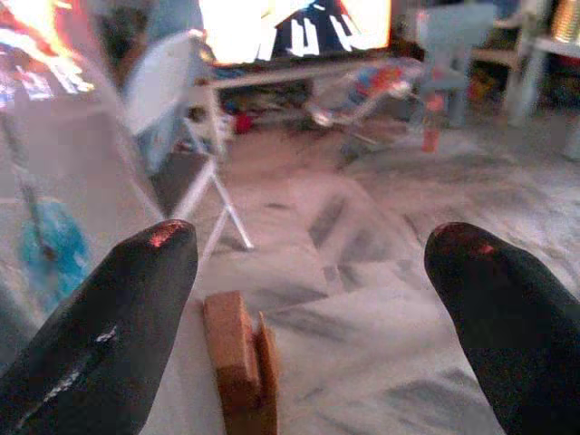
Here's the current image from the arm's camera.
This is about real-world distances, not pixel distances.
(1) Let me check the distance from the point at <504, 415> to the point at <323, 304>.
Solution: 102.8 centimetres.
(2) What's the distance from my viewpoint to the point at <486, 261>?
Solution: 7.9 centimetres.
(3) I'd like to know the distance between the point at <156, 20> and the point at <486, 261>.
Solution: 93.6 centimetres.
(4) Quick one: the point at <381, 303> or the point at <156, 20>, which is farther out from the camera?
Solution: The point at <381, 303>.
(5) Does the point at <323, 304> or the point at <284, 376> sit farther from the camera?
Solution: The point at <323, 304>.
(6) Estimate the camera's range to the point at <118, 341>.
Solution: 6.1 centimetres.
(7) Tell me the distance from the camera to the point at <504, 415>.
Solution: 7.1 centimetres.
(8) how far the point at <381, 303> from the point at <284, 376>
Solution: 35.4 centimetres.
